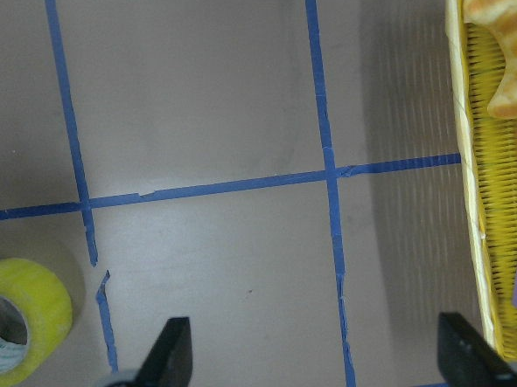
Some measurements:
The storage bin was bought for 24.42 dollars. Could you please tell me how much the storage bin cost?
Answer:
The storage bin cost 24.42 dollars.
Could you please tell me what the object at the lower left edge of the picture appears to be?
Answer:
It appears to be a roll of yellow tape, partly cut off by the edge of the picture.
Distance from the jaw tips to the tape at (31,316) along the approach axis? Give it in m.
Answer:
0.19
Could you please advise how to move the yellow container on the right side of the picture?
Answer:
Please grip it firmly by its rim or sides and keep it level so that its contents stay inside.
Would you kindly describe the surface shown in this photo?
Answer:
It is a flat grey tabletop marked with a grid of blue lines.
